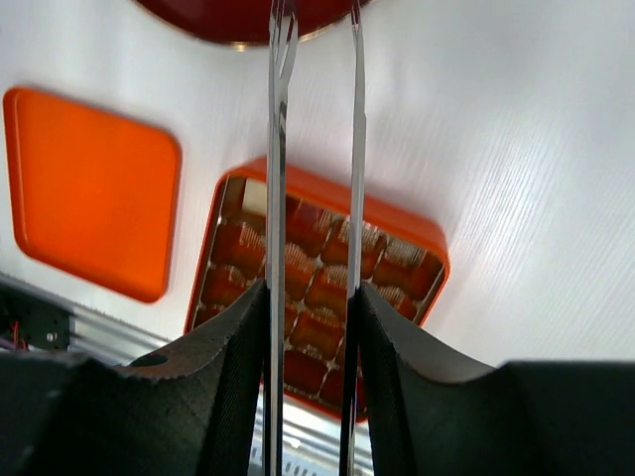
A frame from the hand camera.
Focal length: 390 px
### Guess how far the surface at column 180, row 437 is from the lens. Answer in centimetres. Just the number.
5.6

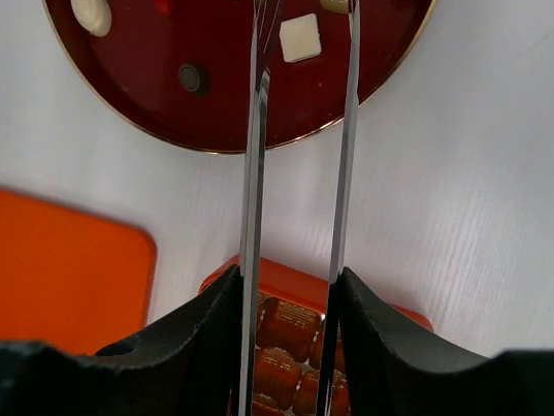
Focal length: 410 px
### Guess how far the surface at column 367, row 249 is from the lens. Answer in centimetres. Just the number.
31.6

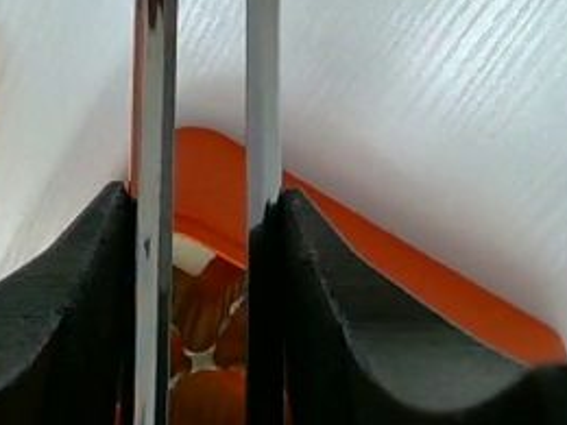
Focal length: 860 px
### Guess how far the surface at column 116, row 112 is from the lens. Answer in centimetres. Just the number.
29.5

